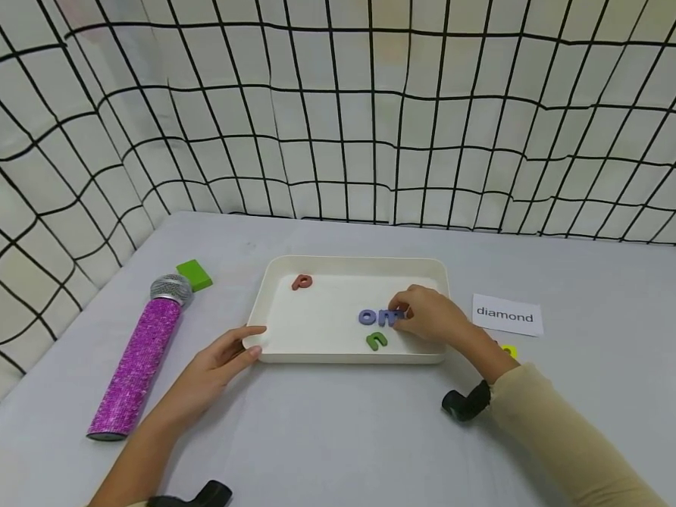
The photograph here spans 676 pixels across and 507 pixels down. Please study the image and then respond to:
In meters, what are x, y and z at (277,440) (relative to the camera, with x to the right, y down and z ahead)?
(-0.064, 0.229, 0.418)

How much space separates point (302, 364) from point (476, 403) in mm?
219

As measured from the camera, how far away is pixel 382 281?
0.58m

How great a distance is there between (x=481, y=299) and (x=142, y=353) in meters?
0.45

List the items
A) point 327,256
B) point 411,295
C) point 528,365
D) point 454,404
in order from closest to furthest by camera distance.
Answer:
1. point 528,365
2. point 454,404
3. point 411,295
4. point 327,256

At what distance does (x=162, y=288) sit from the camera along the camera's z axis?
21.51 inches

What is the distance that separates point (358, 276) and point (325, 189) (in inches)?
7.96

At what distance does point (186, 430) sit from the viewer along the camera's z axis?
1.342 ft

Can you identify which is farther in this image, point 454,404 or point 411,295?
point 411,295

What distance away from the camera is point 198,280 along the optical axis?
590 millimetres

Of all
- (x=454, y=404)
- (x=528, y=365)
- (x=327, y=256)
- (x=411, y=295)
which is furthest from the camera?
(x=327, y=256)

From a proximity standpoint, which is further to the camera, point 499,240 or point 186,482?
point 499,240

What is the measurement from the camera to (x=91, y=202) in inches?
22.69

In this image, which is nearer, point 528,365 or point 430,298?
point 528,365

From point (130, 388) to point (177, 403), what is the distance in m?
0.09

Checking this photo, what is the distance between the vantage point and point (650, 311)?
0.49m

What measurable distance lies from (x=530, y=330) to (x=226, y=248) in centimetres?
50.9

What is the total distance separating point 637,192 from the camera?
55.8 centimetres

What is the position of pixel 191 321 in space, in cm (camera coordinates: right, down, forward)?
(-19.7, 10.4, 54.7)

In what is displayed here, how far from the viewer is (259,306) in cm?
55.9

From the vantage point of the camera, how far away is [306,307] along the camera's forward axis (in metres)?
0.55

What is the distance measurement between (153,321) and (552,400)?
470 millimetres

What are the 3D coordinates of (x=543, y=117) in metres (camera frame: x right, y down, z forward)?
(0.302, -0.222, 0.506)
